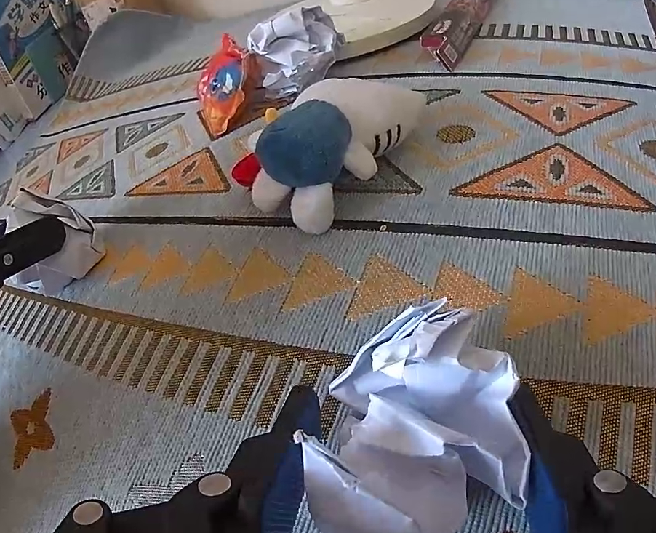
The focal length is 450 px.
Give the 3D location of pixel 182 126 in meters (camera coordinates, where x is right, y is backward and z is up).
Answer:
(-0.106, -0.299, 0.099)

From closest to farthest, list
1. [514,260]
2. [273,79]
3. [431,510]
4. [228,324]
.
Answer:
[431,510] < [514,260] < [228,324] < [273,79]

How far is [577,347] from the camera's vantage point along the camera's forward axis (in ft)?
0.396

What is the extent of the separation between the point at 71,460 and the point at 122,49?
1.513 ft

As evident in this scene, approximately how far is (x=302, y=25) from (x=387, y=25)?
7.8 cm

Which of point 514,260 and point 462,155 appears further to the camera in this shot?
point 462,155

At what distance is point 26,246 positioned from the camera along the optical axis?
0.176 m

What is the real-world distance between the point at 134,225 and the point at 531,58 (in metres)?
0.254

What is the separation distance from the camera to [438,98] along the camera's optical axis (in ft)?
0.747

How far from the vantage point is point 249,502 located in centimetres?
7.4

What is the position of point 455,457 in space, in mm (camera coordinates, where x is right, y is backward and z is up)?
(29, -95, -44)

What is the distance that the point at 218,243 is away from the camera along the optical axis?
20.2 centimetres

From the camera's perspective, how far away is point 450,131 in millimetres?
206

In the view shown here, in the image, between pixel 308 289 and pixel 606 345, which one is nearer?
pixel 606 345

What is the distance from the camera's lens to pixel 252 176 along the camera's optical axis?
0.199 metres

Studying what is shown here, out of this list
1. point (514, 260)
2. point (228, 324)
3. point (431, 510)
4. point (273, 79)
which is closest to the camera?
point (431, 510)

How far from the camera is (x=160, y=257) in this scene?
209 millimetres

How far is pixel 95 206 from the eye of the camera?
26.9 centimetres

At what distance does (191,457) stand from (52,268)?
0.136 metres

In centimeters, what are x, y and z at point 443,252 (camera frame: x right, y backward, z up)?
(4.2, -16.0, 0.5)

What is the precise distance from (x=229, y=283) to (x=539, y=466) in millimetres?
139

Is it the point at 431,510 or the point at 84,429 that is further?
the point at 84,429

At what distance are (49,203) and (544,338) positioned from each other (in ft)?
0.783
